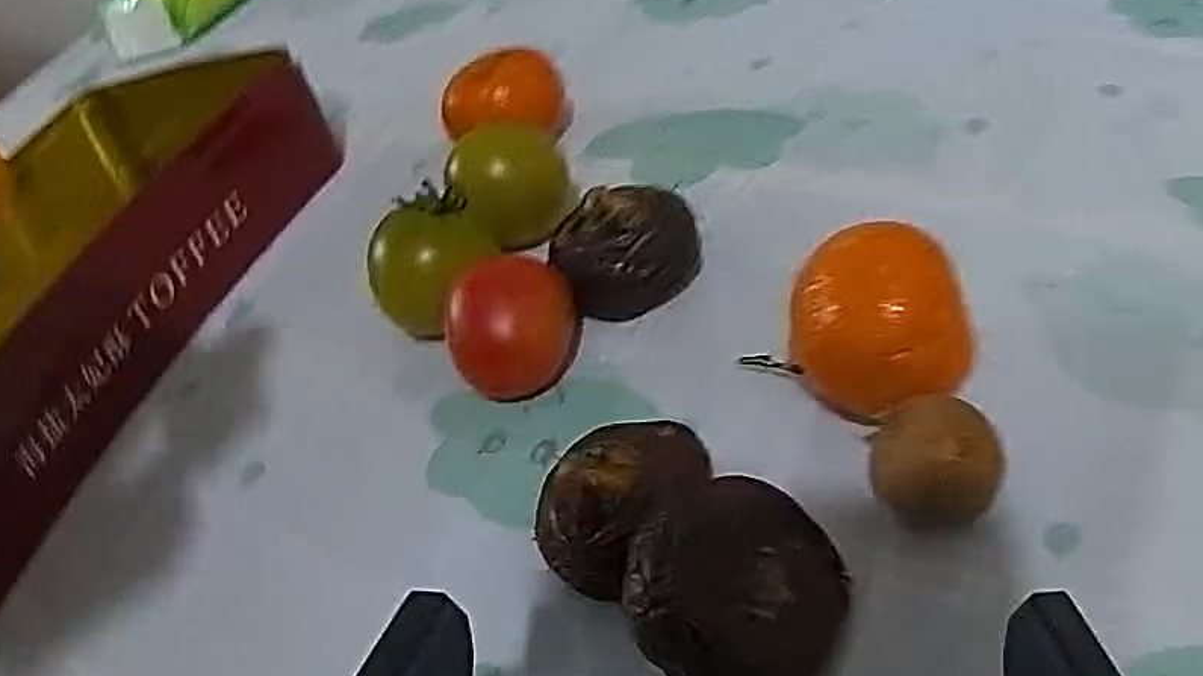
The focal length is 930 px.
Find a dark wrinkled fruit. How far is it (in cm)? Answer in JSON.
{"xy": [739, 595], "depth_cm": 14.5}
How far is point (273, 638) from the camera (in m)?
0.181
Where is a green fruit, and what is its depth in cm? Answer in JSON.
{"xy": [427, 241], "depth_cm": 22.6}
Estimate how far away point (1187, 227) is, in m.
0.217
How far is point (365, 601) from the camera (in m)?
0.185
